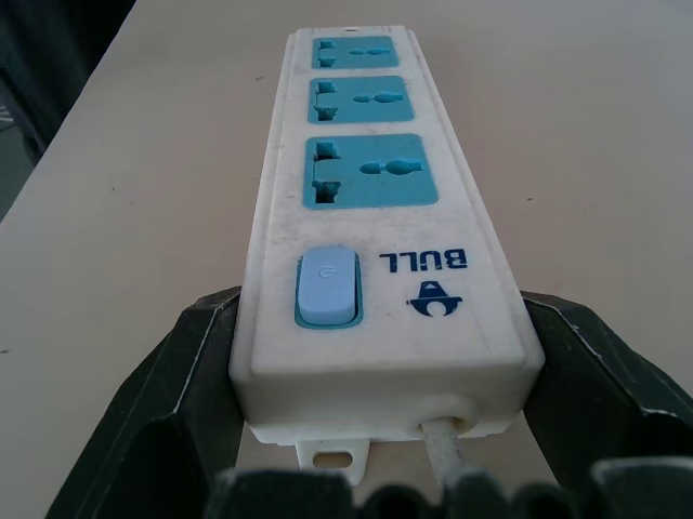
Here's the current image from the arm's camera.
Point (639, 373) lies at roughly 6.2 cm from the camera.
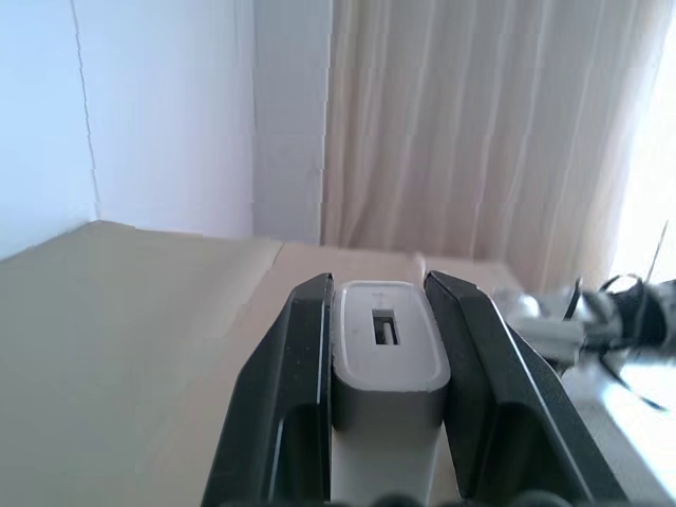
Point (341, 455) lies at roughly 7.9 cm from the camera.
